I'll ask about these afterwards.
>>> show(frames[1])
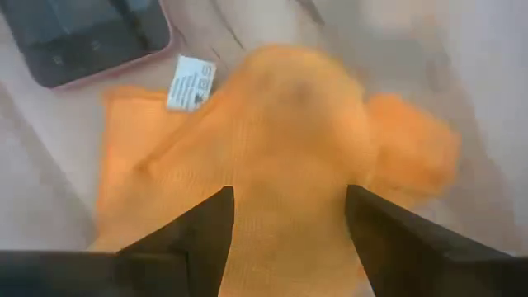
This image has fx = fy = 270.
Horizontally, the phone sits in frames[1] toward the left.
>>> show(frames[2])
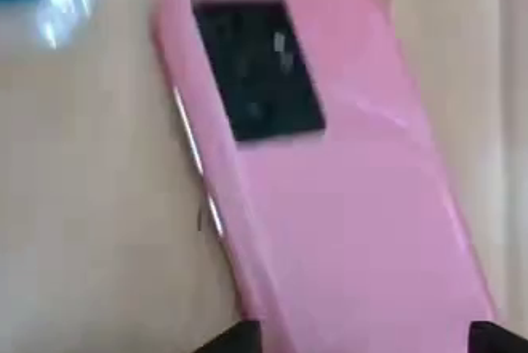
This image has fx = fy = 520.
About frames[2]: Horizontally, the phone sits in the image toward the right.
